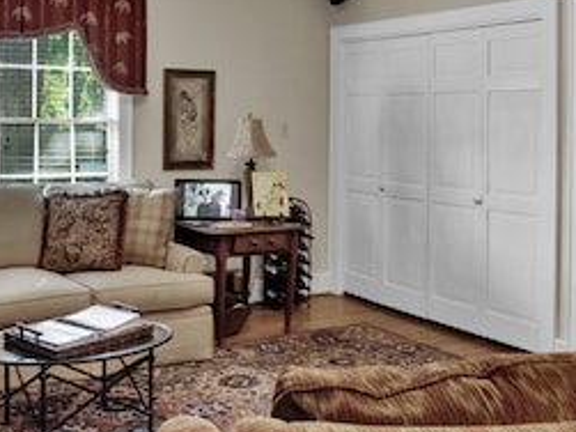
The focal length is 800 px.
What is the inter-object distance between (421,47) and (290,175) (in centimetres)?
131

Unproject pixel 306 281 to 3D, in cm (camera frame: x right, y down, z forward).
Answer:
(10, 43, 567)

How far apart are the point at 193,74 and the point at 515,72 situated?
201 centimetres

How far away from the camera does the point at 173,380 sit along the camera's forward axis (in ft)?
13.5

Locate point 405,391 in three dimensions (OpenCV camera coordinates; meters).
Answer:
(0.18, 0.28, 1.43)

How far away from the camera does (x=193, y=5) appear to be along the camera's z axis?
5.34 meters

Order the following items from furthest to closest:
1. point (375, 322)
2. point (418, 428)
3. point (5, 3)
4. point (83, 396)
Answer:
point (375, 322) → point (5, 3) → point (83, 396) → point (418, 428)

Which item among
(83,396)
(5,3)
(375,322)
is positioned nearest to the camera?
(83,396)

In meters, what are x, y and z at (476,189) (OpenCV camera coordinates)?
(1.11, -0.18, 5.12)

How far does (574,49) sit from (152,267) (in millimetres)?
2558

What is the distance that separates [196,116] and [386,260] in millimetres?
1659

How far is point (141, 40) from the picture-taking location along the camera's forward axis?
505 cm

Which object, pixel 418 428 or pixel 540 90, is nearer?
pixel 418 428

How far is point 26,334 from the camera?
3.10 metres

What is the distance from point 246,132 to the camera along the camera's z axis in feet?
17.0

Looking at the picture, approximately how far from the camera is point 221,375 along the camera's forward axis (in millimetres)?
4238

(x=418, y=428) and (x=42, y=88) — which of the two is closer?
(x=418, y=428)

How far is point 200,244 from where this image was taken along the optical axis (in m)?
4.93

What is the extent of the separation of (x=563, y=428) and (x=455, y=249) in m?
4.05

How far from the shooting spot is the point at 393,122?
18.5 ft

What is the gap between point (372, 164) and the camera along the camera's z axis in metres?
5.85

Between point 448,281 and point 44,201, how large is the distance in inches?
102
